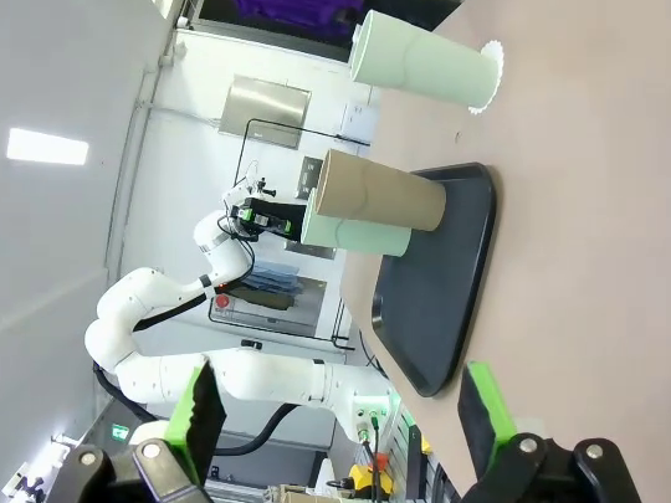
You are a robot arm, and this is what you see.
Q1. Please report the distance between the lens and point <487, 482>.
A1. Roughly 7.8 cm

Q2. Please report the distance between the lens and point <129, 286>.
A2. Roughly 101.3 cm

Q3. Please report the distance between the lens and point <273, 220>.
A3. Roughly 104.2 cm

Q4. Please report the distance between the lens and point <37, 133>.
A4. Roughly 222.3 cm

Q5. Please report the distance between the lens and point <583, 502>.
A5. Roughly 8.0 cm

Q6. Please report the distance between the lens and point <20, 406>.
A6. Roughly 244.6 cm

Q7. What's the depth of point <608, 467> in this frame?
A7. Roughly 7.8 cm

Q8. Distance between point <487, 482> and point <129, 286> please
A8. Roughly 107.4 cm

